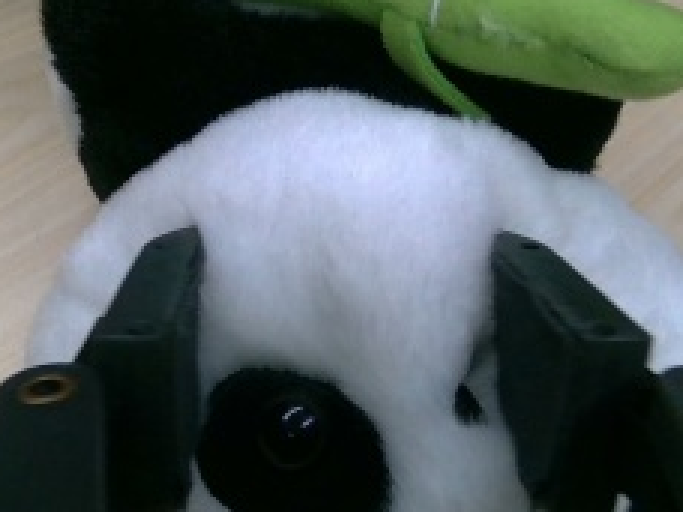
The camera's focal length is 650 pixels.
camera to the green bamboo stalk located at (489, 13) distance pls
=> 11.6 cm
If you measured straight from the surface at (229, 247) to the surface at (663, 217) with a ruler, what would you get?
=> 19.2 cm
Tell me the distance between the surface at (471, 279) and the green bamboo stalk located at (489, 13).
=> 5.0 cm
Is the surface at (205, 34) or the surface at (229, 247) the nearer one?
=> the surface at (229, 247)
